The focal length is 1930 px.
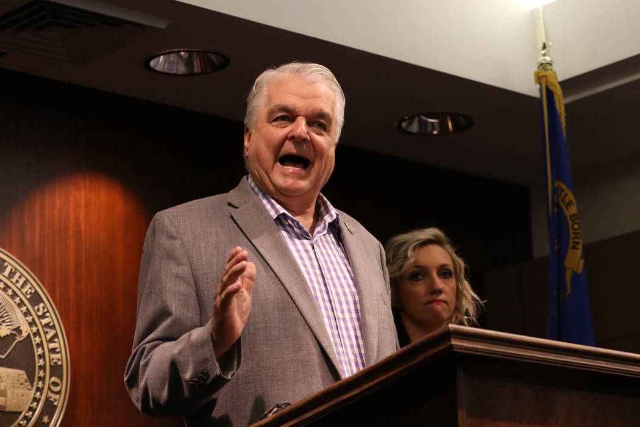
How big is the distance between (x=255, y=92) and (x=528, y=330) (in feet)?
24.6

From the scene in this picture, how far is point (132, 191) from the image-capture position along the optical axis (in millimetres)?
9659

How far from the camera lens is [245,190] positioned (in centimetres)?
457

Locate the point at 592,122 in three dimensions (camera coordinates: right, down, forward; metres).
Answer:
(1.58, -0.53, 11.21)

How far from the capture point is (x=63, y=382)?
860 centimetres

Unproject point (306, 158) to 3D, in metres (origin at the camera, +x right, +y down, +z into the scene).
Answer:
(-0.03, -0.13, 4.63)

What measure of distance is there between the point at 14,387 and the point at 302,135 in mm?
4010

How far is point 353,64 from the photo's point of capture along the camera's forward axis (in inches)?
367

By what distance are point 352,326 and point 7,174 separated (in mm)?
4809

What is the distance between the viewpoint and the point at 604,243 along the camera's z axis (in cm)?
1134

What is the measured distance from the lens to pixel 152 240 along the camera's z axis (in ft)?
14.0

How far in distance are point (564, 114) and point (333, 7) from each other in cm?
193

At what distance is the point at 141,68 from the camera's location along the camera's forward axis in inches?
361

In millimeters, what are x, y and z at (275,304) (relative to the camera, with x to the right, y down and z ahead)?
(-92, 189, 4042)

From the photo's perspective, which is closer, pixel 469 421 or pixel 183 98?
pixel 469 421

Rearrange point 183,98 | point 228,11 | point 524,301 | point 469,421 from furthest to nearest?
point 524,301 → point 183,98 → point 228,11 → point 469,421

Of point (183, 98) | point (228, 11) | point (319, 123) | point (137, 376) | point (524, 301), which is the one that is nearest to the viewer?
point (137, 376)

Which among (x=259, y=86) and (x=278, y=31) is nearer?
(x=259, y=86)

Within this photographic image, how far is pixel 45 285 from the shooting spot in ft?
29.1

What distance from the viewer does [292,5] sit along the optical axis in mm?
8557

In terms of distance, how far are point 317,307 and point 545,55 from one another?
5.97 metres

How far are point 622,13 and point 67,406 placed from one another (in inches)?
132
